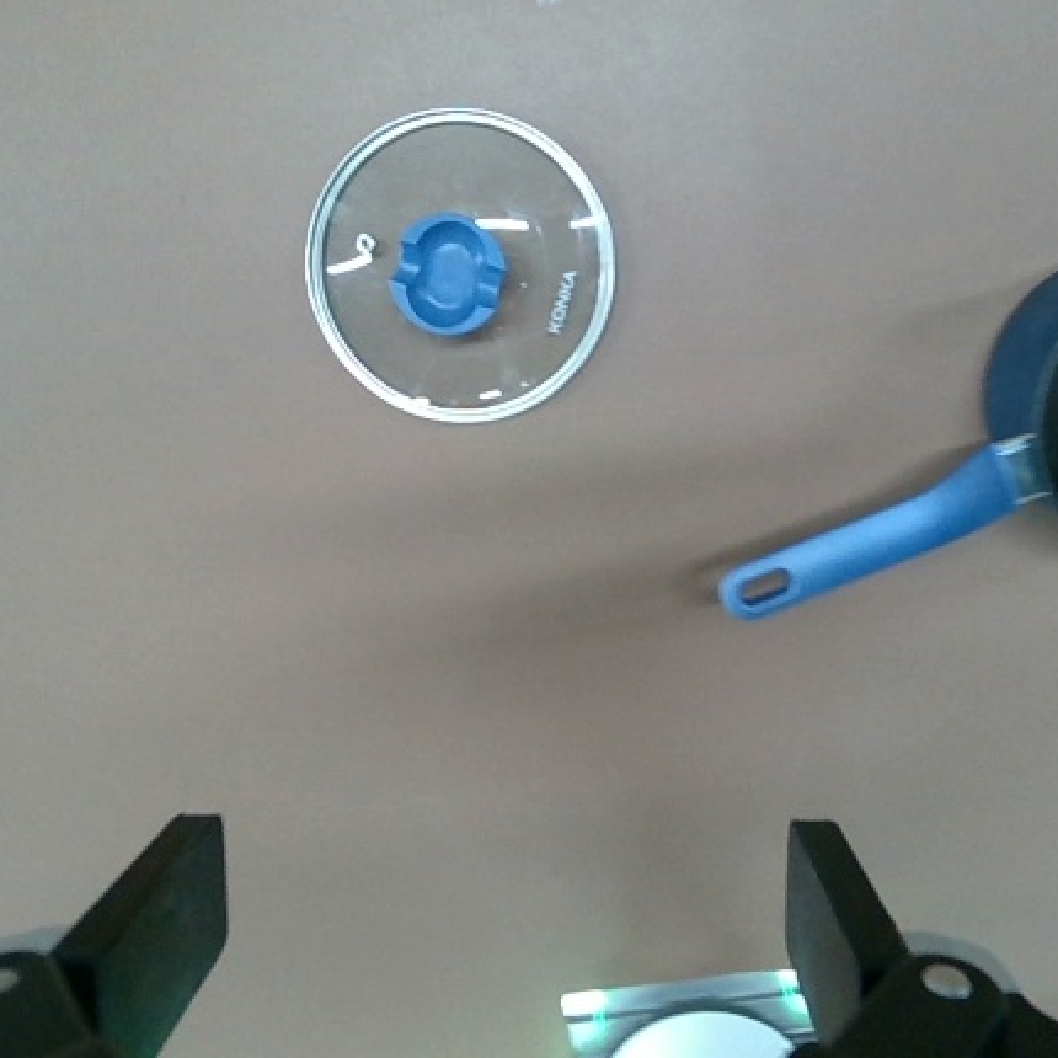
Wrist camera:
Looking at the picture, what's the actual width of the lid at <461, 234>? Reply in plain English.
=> 170 millimeters or so.
